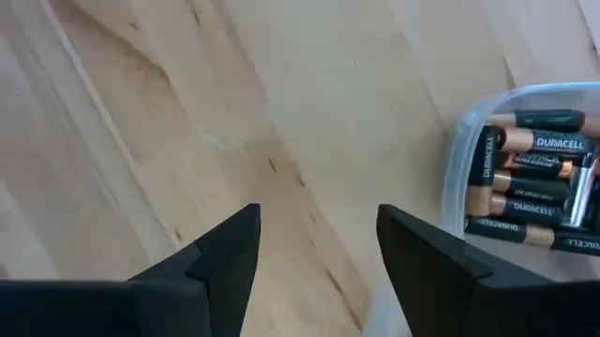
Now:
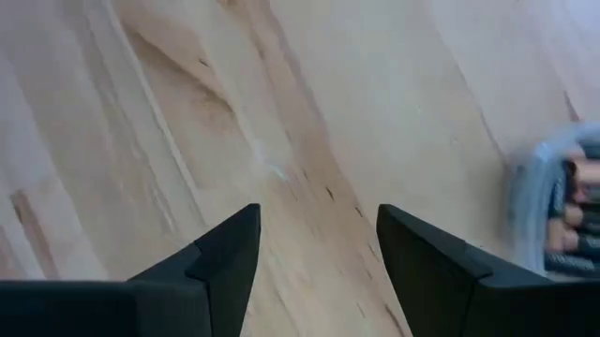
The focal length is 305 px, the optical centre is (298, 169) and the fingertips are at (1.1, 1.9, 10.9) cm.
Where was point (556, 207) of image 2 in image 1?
[485, 173]
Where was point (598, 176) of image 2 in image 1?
[525, 143]
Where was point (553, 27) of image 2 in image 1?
out of view
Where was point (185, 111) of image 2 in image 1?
[117, 79]
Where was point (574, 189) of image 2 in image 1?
[505, 155]
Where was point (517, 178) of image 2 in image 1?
[453, 145]
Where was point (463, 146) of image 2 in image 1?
[404, 113]
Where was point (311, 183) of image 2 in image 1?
[252, 154]
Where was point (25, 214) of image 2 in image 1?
out of view
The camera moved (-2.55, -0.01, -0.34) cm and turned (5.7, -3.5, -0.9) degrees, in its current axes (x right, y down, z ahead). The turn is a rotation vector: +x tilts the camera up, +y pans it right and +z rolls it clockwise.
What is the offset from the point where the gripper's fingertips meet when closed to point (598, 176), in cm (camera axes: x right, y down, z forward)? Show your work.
Match in image 1: (525, 143)
Lens distortion: small
Without the rotation = (525, 143) rotated by (-5.7, 3.5, 0.9) degrees = (555, 177)
Shift in x = 555 − 598 = -43 px
Pixels from centre = 555 − 298 = 257 px
Depth = (focal length × move right − pixels from centre × move ahead) / shift = (305 × (-2.55) − 257 × (-0.34)) / (-43) = (-777.75 − (-87.38)) / (-43) = -690.37 / (-43) = 16.1 cm
Right of the camera ≈ 16.0 cm
Down from the camera ≈ 0.4 cm
From the fingertips = (right, down, depth) − fingertips = (16.0, 0.4, 16.1) − (1.1, 1.9, 10.9) = (14.9, -1.5, 5.2) cm
Would the fingertips close on that exact spot? no
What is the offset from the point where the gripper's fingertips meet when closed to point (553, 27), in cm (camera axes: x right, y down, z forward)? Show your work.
Match in image 1: out of view, so can't triangulate
Depth by eye ≈ 17.5 cm
Right of the camera ≈ 14.8 cm
Down from the camera ≈ -8.2 cm
From the fingertips = (right, down, depth) − fingertips = (14.8, -8.2, 17.5) − (1.1, 1.9, 10.9) = (13.7, -10.1, 6.6) cm
Would the fingertips close on that exact spot? no
